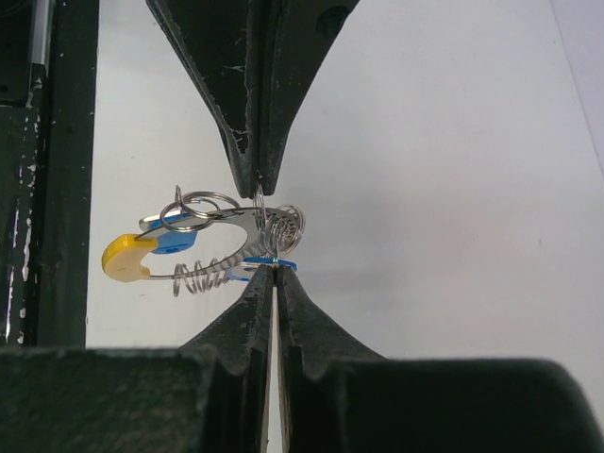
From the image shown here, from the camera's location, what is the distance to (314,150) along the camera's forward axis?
0.427 m

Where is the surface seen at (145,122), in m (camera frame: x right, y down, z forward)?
(-0.141, -0.094, 0.357)

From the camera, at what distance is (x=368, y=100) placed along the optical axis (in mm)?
478

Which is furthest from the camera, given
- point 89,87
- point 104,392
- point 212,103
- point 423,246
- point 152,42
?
point 423,246

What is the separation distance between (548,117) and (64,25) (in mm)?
640

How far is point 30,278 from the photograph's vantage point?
0.287 metres

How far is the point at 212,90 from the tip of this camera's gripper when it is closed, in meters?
0.071

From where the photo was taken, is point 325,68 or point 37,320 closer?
point 37,320

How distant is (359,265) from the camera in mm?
410

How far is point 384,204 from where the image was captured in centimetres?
44.6

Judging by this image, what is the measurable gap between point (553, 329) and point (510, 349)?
81 mm

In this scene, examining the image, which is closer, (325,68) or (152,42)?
(152,42)

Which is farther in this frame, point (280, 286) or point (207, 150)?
point (207, 150)

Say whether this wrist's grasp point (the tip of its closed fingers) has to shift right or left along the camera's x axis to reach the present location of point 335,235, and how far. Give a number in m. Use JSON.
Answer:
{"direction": "right", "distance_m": 0.043}

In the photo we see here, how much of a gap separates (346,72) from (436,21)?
0.644ft

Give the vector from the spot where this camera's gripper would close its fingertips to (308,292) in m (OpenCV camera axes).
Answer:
(0.016, 0.044, 0.230)

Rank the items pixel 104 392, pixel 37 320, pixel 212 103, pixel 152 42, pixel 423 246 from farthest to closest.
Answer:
1. pixel 423 246
2. pixel 152 42
3. pixel 37 320
4. pixel 212 103
5. pixel 104 392

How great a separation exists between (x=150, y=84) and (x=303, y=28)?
12.62 inches

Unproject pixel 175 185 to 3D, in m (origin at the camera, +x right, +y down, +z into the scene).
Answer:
(-0.112, -0.036, 0.352)

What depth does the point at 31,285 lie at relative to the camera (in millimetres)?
287

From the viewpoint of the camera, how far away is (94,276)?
306 millimetres

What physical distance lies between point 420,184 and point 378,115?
0.307 ft

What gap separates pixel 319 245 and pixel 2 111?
29.1cm

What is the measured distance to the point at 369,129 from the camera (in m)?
0.466

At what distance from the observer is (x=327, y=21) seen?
9.4 centimetres

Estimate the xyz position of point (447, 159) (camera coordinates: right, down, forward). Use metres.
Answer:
(0.178, -0.082, 0.507)

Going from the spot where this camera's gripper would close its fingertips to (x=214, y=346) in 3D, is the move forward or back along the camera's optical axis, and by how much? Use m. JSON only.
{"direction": "back", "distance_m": 0.072}
